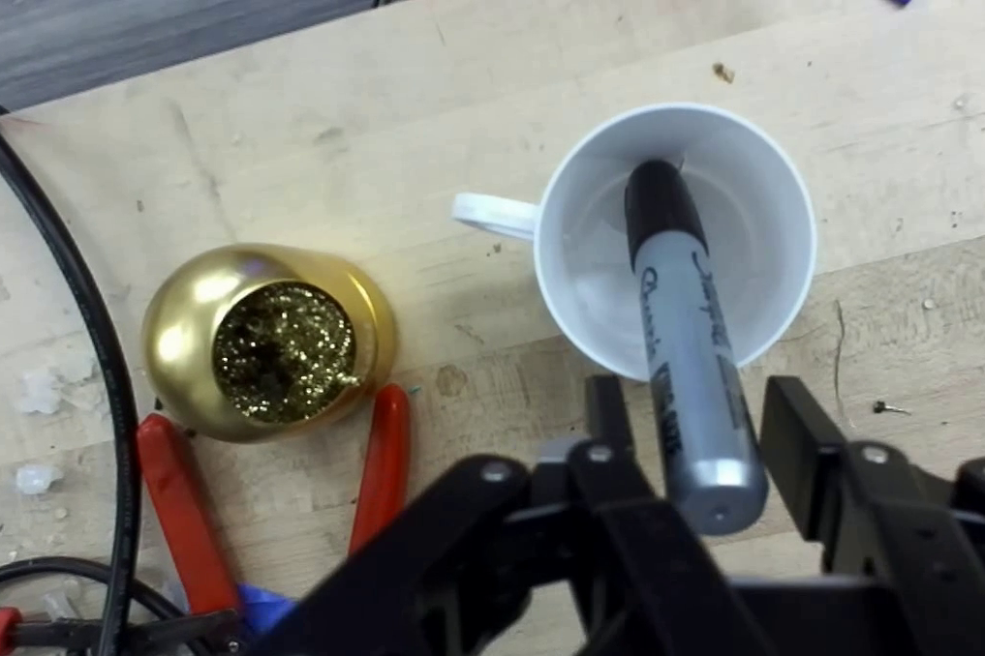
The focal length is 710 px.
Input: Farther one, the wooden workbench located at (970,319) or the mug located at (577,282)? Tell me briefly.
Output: It's the wooden workbench.
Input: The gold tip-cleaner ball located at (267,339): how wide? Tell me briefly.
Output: I'd put it at 82 millimetres.
